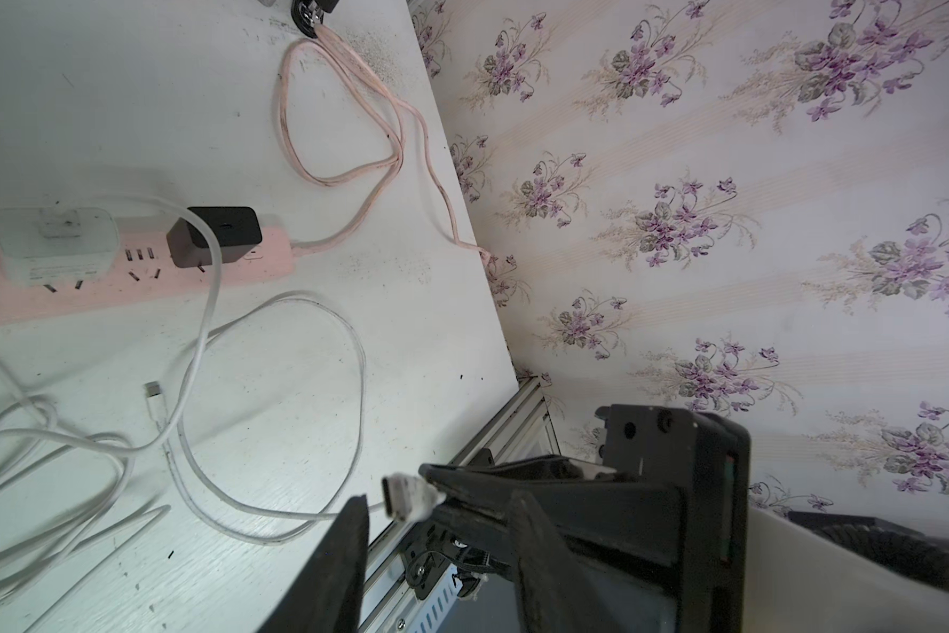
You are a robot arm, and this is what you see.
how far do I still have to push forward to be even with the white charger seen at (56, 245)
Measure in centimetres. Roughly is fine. 12 cm.
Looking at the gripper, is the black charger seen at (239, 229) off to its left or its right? Left.
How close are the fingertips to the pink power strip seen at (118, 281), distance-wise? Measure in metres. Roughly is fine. 0.28 m.
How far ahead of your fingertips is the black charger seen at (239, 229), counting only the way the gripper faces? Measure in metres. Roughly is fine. 0.20 m.
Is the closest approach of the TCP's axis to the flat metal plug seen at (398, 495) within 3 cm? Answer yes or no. Yes.
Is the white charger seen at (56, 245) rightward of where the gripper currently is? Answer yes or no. No.
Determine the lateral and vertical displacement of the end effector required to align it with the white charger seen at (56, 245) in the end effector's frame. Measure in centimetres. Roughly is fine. 20 cm to the left, 3 cm up.
